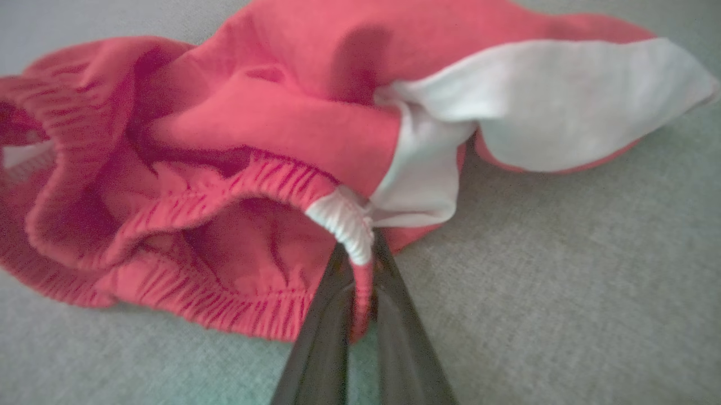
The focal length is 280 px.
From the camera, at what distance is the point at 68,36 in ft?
1.314

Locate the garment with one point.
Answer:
(253,130)
